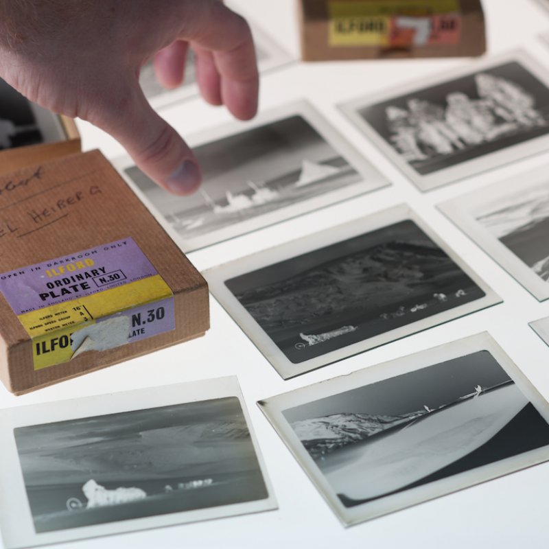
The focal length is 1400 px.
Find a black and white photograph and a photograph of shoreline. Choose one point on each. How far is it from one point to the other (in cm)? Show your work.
Black and white photograph: at (346, 289), depth ~ 63.4 cm
Photograph of shoreline: at (260, 178), depth ~ 69.2 cm
Gap in the image plane ~ 6.7 cm
Depth gap = 69.2 - 63.4 = 5.8 cm
Distance = sqrt(gap in the image plane**2 + depth gap**2) = sqrt(6.7**2 + 5.8**2) = 8.9 cm
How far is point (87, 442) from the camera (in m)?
0.567
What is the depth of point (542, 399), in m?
0.589
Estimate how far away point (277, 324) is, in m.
0.618
